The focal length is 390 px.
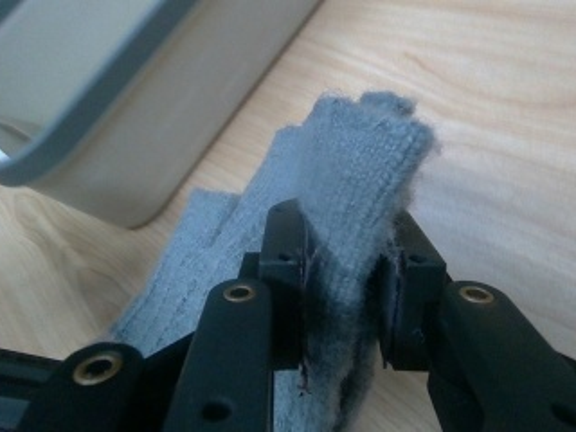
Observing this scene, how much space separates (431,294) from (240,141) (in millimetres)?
199

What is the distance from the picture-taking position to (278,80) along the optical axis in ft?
0.870

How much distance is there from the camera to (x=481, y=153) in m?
0.186

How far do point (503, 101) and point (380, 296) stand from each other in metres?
0.159

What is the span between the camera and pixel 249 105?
26.5 cm

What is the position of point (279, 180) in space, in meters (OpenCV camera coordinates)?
(-0.002, -0.011, 0.124)

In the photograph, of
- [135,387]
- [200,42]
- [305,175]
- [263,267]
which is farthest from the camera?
[200,42]

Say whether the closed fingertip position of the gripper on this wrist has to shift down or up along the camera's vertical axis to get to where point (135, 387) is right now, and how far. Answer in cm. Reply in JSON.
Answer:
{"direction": "down", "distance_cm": 1.8}

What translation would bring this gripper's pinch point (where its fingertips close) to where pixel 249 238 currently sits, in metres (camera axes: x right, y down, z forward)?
(-0.024, 0.001, 0.014)

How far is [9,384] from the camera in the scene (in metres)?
0.087

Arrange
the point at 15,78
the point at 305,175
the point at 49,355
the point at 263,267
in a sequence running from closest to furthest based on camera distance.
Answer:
the point at 263,267
the point at 305,175
the point at 49,355
the point at 15,78

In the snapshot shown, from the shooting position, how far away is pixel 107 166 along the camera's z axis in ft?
0.689

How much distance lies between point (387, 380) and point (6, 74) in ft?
1.148

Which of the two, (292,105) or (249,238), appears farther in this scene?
(292,105)

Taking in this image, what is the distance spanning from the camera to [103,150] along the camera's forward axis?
7.98 inches

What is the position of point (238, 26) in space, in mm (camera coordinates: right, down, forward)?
(-29, -113, 233)

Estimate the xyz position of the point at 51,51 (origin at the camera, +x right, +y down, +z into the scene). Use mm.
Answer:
(-195, -136, 324)

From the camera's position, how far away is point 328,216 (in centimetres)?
9.2

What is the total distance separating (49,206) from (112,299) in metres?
0.117

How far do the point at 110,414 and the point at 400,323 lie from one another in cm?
5.2

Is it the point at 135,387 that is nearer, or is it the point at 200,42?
the point at 135,387

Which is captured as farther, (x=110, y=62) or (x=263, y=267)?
(x=110, y=62)

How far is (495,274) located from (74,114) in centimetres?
19.9

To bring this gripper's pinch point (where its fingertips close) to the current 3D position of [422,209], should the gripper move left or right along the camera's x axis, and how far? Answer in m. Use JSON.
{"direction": "right", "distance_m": 0.053}

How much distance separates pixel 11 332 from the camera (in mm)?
261

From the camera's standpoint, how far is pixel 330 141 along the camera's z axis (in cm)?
9.9

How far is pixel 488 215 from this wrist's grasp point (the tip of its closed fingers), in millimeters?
99
